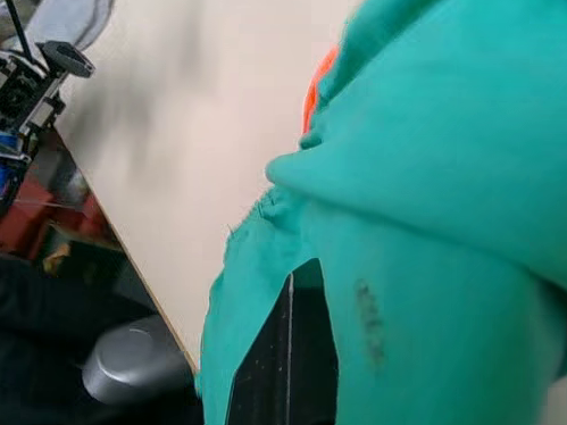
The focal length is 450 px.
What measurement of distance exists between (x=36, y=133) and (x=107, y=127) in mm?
77

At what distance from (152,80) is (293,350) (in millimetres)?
441

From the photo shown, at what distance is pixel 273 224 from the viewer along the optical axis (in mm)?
127

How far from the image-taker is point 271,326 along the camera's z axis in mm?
70

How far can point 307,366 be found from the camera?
63 mm

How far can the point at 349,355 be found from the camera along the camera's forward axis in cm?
6.4

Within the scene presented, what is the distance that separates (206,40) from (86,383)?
42.8 cm

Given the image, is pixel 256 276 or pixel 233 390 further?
pixel 256 276

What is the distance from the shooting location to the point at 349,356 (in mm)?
64

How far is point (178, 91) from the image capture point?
1.386ft

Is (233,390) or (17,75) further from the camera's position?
(17,75)

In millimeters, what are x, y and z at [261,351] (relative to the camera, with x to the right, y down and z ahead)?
(-3, 21, 69)

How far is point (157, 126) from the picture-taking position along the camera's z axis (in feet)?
1.388

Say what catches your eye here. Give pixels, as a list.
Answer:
- teal cloth [481, 177]

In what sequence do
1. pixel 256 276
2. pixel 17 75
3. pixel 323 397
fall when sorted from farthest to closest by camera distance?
pixel 17 75 → pixel 256 276 → pixel 323 397

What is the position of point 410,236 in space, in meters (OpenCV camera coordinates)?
(0.018, 0.003, 0.063)

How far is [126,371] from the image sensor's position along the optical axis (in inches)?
20.57
